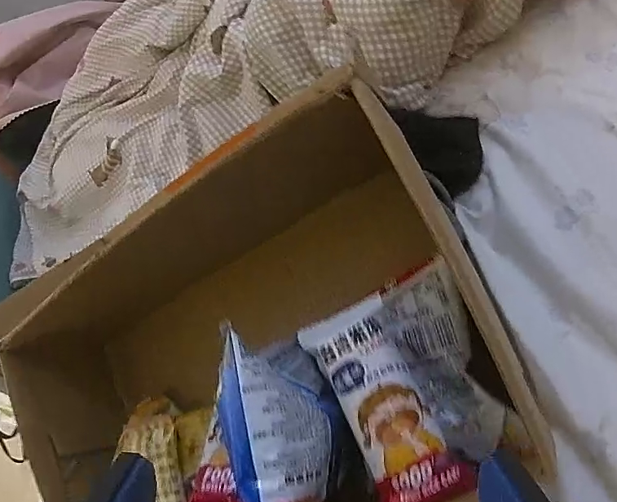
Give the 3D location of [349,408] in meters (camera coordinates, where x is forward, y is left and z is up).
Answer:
(0.214, -0.018, -0.069)

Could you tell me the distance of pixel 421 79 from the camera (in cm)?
39.3

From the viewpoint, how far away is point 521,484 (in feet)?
0.291

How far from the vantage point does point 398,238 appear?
29.1cm

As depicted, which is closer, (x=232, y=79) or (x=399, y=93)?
(x=399, y=93)

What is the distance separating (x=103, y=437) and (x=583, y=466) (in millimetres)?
314

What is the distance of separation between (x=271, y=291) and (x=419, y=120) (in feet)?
0.566

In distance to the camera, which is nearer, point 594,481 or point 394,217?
point 594,481

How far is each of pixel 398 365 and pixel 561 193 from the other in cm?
16.3

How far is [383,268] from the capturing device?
0.293 m

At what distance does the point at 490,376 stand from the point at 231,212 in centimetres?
15.9

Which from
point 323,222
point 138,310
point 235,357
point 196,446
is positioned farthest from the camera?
point 138,310

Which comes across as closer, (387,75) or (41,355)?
(41,355)

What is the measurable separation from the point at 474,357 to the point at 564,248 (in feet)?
0.306

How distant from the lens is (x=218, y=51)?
50.8 centimetres

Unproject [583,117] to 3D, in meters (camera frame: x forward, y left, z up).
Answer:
(0.300, -0.186, 0.097)

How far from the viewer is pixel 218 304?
13.21 inches

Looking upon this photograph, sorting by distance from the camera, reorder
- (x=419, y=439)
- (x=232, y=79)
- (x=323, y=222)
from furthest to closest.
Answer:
(x=232, y=79) → (x=323, y=222) → (x=419, y=439)

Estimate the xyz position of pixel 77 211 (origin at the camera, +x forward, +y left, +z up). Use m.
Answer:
(0.680, 0.335, 0.066)

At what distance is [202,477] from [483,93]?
339mm

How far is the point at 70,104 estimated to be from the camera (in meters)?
0.689

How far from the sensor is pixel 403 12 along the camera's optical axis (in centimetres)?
35.3

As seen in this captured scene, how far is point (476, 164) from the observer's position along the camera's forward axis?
0.331 m
